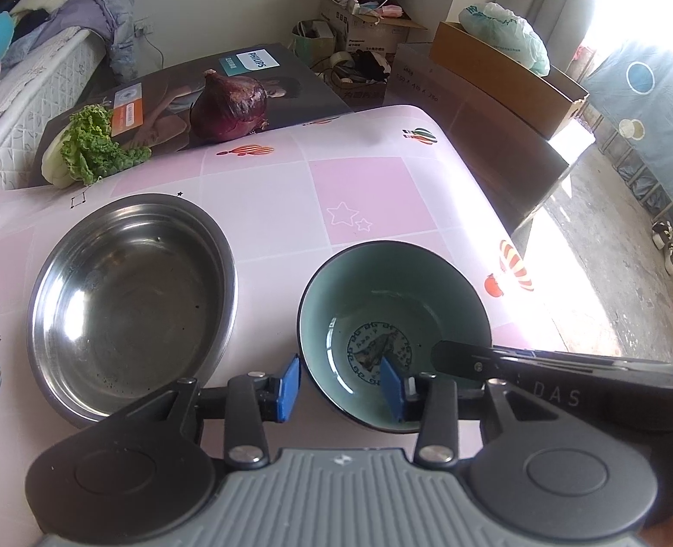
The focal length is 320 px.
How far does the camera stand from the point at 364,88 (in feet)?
3.710

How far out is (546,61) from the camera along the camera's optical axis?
594 mm

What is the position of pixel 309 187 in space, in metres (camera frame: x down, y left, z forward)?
(-0.080, 0.025, 0.293)

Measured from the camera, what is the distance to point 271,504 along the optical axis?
4.5 centimetres

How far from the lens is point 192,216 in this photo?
0.210 metres

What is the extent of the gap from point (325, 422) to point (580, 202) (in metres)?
1.602

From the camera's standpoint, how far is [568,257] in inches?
39.05

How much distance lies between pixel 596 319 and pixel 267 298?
119.6 cm

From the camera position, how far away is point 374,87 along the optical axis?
113.7 cm

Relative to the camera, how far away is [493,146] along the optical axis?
0.705 m

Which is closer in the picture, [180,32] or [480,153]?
[480,153]

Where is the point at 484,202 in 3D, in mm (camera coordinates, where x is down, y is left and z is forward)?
(-82, -169, 336)

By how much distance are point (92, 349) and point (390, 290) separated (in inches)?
8.94

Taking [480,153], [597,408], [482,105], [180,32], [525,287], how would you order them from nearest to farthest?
[597,408]
[525,287]
[482,105]
[480,153]
[180,32]

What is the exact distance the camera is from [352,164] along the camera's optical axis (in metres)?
0.315

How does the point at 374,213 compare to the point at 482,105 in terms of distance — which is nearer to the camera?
the point at 374,213

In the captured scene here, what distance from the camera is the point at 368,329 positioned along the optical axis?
0.193m

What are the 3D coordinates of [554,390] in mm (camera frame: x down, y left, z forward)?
(42, -80, 92)

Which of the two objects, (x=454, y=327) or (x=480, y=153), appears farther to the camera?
(x=480, y=153)

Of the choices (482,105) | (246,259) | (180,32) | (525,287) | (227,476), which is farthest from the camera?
(180,32)

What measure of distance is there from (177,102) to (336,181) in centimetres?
36.6

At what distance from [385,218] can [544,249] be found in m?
0.994
